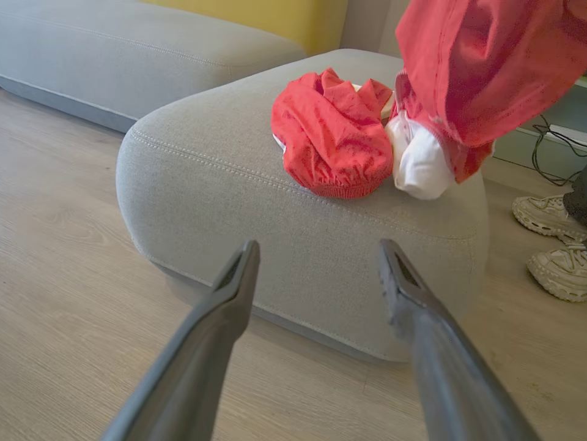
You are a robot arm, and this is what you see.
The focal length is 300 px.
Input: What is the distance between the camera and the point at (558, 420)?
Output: 19.1 in
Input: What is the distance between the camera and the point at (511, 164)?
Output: 51.6 in
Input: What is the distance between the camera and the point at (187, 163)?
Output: 16.3 in
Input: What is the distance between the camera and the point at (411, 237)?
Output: 13.3 in
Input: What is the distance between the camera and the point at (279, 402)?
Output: 19.6 in
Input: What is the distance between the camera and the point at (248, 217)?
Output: 15.8 in
